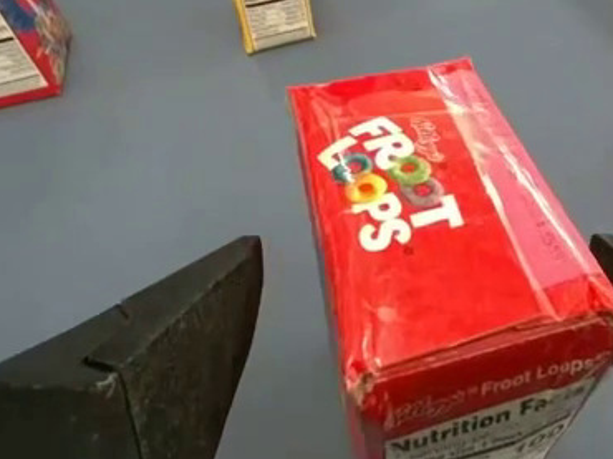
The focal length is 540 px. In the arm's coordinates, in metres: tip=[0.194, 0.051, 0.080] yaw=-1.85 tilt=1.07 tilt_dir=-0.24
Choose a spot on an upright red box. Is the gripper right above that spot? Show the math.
Upright red box: at (443, 242)
Going straight down, the gripper lands at: (439, 265)
Offset right in the picture ~ 0.000 m
Offset up in the picture ~ -0.014 m (measured in the arm's xy plane; from this camera angle, the point appears above the landing spot)
Picture right, in the arm's axes = (cos(yaw), sin(yaw)) = (cos(-1.85), sin(-1.85)) = (-0.276, -0.961)
Picture up, in the arm's axes = (-sin(yaw), cos(yaw)) = (0.961, -0.276)
Move = offset right * picture right + offset up * picture up = 0.000 * (-0.276, -0.961) + (-0.014) * (0.961, -0.276) = (-0.013, 0.004) m
New position = tip + move = (0.194, 0.051) + (-0.013, 0.004) = (0.181, 0.055) m
Length of the move = sqrt((-0.013)**2 + 0.004**2) = 0.014 m
Lined up (within 0.02 m)? 0.014 < 0.02, so yes
